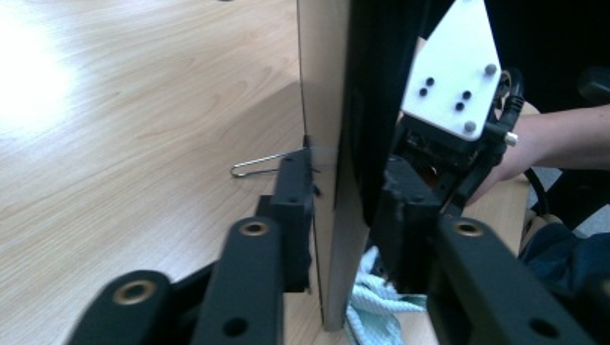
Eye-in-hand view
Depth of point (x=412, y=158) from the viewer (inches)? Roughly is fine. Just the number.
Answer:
9
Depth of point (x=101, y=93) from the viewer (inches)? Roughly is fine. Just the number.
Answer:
12
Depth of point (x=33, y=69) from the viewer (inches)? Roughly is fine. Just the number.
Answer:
12
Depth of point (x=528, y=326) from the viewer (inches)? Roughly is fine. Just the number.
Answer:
2
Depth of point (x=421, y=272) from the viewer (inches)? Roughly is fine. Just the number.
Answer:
3
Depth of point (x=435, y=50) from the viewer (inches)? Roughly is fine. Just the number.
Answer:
7
